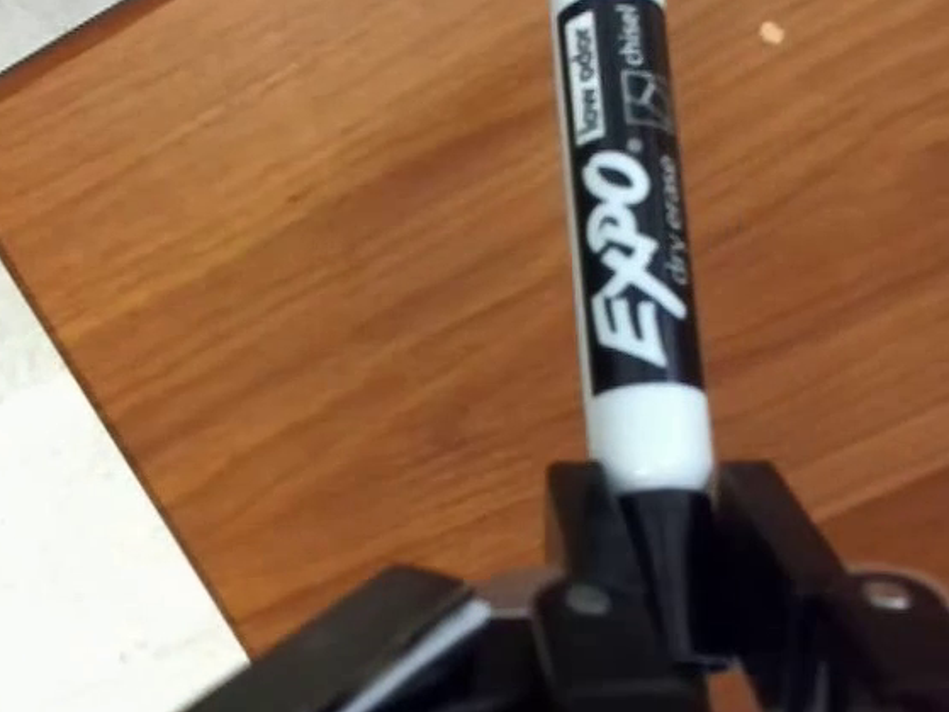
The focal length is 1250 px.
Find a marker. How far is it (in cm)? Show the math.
Pixel: (647, 422)
Opposite edges: (569, 209), (682, 197)
Size in pixels = √((682 - 569)² + (209 - 197)²) = 114 px
True size ≈ 1.6 cm
Depth = focal length · true size / size in pixels = 1250 · 1.6 / 114 = 17.5 cm
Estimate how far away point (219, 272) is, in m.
0.31
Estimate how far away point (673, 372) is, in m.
0.17
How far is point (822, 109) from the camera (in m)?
0.29
